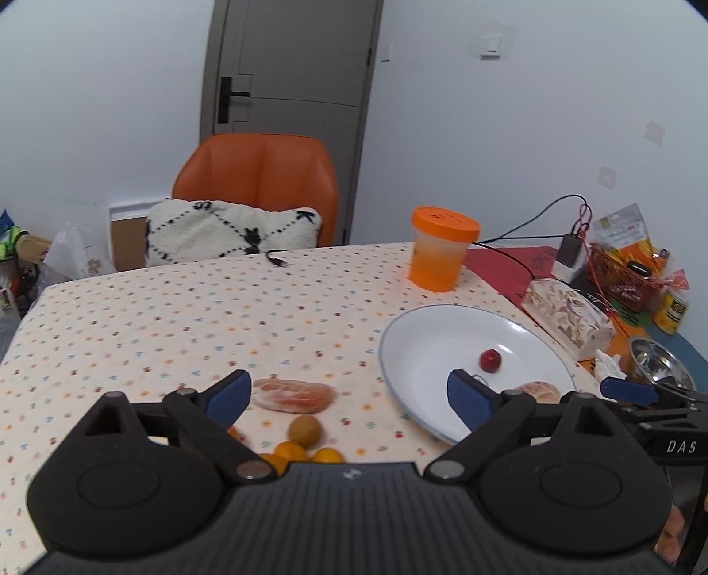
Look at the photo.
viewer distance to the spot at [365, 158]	1.747 m
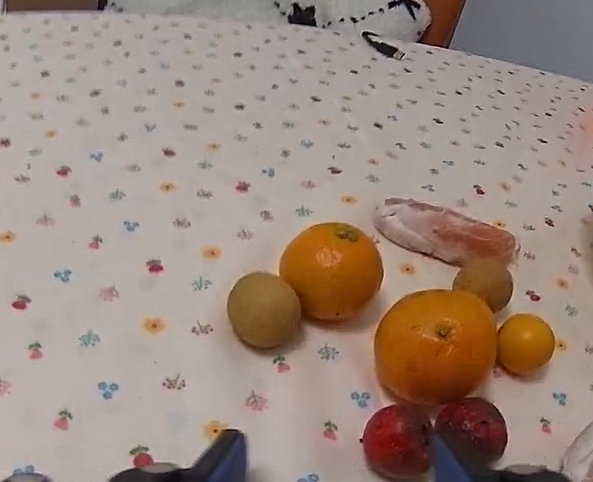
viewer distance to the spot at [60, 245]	0.239 m
